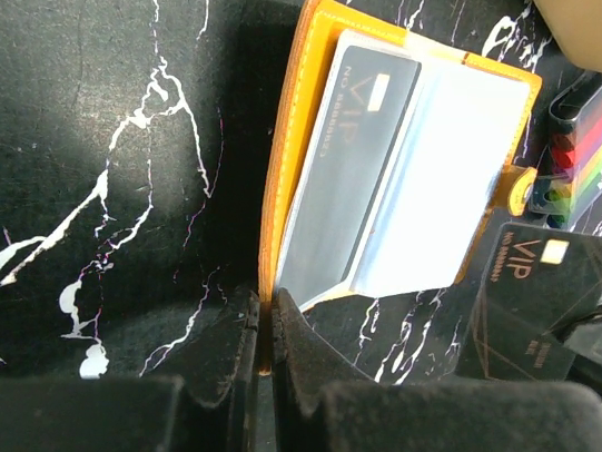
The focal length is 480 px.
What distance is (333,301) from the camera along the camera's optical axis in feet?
0.679

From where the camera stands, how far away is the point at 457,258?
0.230 m

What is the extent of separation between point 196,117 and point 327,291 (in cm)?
8.3

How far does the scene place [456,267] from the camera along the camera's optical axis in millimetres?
233

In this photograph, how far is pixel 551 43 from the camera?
0.231 m

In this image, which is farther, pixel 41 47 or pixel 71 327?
pixel 71 327

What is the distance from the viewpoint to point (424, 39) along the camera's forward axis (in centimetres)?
15.4

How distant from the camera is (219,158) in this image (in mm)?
137

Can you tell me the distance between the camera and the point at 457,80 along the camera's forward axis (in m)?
0.175

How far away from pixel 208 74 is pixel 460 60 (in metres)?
0.096

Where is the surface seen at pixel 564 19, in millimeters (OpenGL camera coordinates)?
(103, 81, -194)

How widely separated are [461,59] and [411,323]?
14.5 cm

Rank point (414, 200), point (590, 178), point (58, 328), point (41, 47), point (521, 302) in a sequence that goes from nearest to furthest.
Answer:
point (41, 47)
point (58, 328)
point (414, 200)
point (521, 302)
point (590, 178)

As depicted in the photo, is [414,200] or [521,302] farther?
[521,302]

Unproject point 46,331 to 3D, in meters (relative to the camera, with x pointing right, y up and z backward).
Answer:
(-0.068, -0.028, -0.124)

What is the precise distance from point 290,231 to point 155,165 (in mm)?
41

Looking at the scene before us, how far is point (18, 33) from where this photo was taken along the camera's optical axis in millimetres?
93

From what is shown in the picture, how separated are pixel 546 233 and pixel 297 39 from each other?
158mm

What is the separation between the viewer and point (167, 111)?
12.1 cm

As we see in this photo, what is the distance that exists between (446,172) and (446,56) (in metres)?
0.046

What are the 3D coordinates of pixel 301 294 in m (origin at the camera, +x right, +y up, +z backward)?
(0.000, -0.022, -0.158)

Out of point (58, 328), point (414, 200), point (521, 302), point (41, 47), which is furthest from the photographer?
point (521, 302)

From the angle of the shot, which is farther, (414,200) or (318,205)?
(414,200)
